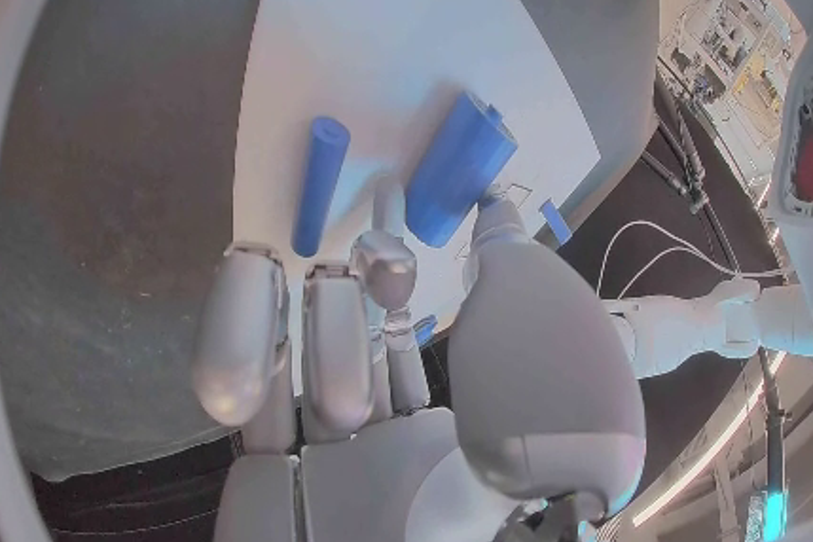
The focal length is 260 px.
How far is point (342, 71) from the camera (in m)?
0.074
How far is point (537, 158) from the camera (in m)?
0.199
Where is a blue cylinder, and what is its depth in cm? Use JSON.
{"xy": [328, 141], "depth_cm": 7.6}
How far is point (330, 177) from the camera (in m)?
0.085
